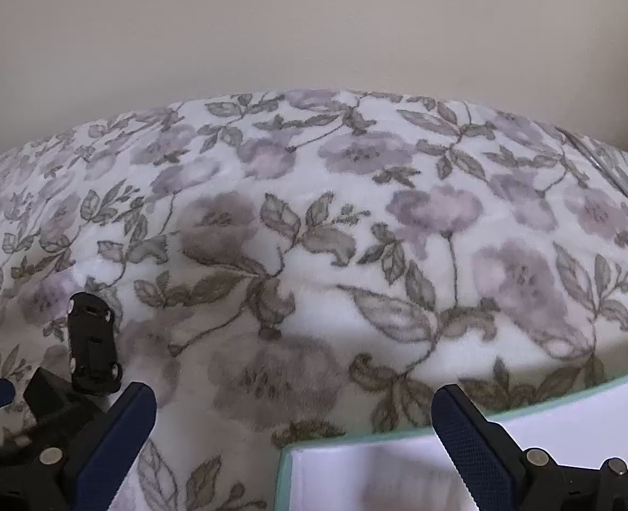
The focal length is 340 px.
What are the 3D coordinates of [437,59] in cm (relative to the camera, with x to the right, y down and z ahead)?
(13.0, -20.4, 28.7)

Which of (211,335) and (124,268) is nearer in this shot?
(211,335)

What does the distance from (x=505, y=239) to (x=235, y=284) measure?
180 mm

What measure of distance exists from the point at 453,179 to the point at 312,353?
166 millimetres

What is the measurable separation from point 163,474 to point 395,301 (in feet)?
0.532

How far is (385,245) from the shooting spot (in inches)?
8.09

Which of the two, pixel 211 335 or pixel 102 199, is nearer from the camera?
pixel 211 335

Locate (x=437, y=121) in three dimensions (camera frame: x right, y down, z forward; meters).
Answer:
(0.115, -0.125, 0.278)

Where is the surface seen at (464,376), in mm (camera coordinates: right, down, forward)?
(80, 61, 155)

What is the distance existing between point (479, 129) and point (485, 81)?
0.256 ft

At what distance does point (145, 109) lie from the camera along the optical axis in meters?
0.378

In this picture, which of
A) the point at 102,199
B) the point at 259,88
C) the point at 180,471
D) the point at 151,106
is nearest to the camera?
the point at 180,471

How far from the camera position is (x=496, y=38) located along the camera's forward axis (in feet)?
0.830

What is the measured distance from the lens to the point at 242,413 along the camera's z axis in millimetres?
158

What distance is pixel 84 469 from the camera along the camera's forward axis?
51 mm

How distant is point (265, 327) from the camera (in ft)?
0.604

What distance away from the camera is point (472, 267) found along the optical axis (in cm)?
19.0

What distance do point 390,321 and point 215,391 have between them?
10.3cm

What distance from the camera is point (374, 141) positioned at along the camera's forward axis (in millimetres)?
268

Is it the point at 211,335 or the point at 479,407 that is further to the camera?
the point at 211,335

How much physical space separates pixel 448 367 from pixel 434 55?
0.977 ft

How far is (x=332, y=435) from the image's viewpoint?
0.484 ft

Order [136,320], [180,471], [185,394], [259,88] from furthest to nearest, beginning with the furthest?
[259,88] > [136,320] > [185,394] > [180,471]
